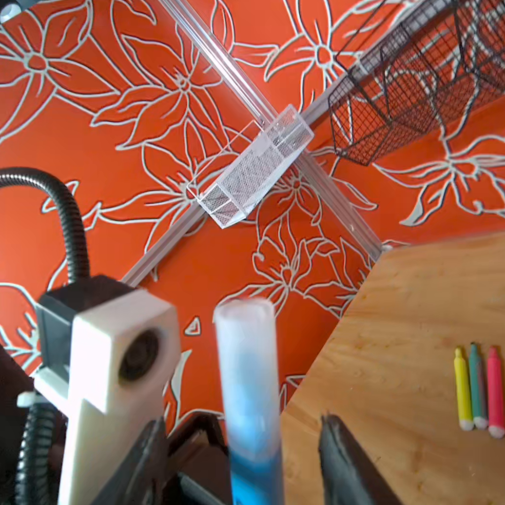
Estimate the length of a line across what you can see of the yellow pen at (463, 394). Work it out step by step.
Actual size ≈ 11.5 cm
Edges: (458, 346), (467, 430)
Size in the image = √((467 - 458)² + (430 - 346)²) = 84 px
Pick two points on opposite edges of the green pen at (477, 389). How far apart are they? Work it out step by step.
Actual size ≈ 11.9 cm
Edges: (475, 342), (480, 429)
Size in the image = √((480 - 475)² + (429 - 342)²) = 87 px
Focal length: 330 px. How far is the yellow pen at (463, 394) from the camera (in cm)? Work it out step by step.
Distance = focal length × actual size / size in the image = 330 × 11.5 / 84 = 45.2 cm
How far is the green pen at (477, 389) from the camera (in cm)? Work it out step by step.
Distance = focal length × actual size / size in the image = 330 × 11.9 / 87 = 45.1 cm
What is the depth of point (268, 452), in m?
0.083
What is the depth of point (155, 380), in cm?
12.2
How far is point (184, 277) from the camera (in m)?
0.723
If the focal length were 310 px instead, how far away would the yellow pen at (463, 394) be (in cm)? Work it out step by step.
Distance = focal length × actual size / size in the image = 310 × 11.5 / 84 = 42.4 cm
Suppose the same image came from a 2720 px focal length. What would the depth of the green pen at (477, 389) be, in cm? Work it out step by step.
Distance = focal length × actual size / size in the image = 2720 × 11.9 / 87 = 372.0 cm
